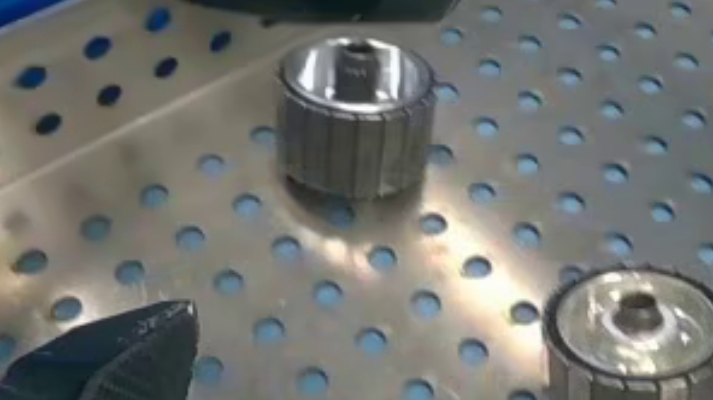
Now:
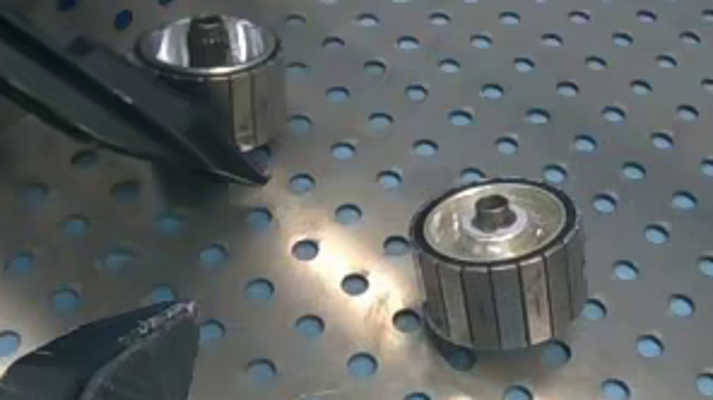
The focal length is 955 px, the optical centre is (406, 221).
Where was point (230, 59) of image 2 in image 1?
[380, 95]
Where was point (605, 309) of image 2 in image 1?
out of view
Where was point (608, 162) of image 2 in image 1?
out of view
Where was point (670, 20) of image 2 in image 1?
out of view
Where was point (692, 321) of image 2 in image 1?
out of view
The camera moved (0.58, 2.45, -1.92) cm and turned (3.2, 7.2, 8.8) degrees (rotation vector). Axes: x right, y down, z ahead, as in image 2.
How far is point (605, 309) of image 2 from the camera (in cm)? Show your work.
Same point in image 1: out of view, so can't triangulate
Depth by eye ≈ 22.9 cm
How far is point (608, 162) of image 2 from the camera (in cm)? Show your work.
Same point in image 1: out of view, so can't triangulate
Depth by eye ≈ 26.1 cm
